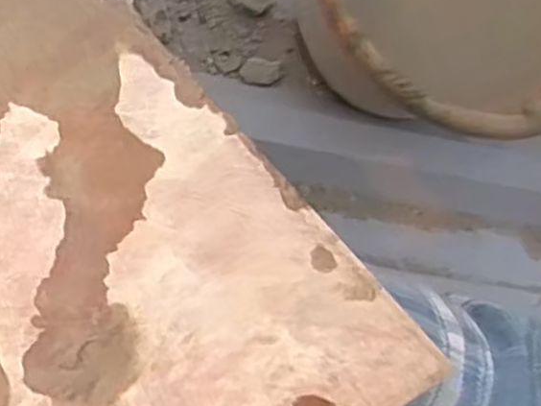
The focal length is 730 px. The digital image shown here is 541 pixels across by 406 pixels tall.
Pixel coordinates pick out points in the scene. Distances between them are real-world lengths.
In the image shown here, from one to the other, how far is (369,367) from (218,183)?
50mm

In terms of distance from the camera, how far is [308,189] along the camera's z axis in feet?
2.042

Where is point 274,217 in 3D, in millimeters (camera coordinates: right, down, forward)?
(1, 3, 161)

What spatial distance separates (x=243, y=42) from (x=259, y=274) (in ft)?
1.545

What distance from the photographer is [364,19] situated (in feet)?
2.067

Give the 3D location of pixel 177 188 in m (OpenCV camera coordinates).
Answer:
(-0.021, -0.003, 0.161)

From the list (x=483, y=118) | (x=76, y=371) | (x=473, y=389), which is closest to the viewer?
(x=76, y=371)

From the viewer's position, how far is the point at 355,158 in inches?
24.50

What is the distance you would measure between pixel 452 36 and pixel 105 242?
49.5 centimetres

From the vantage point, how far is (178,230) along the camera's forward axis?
6.29 inches

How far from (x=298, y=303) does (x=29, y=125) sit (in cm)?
7.1

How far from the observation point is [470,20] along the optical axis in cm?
58.2

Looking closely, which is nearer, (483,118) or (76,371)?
(76,371)

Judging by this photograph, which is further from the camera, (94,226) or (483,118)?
(483,118)

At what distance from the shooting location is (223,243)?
6.31 inches

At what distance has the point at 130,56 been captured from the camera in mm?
162

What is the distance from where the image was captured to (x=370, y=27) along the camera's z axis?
0.631 meters

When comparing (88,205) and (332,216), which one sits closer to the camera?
(88,205)

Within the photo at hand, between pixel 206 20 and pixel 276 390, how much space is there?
47.6 centimetres

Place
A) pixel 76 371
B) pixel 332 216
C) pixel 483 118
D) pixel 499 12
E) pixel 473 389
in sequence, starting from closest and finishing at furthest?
1. pixel 76 371
2. pixel 473 389
3. pixel 483 118
4. pixel 499 12
5. pixel 332 216

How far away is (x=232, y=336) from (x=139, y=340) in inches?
0.78

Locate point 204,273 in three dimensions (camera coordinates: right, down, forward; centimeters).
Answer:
(-1.4, 1.5, 15.9)

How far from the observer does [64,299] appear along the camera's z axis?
157 millimetres
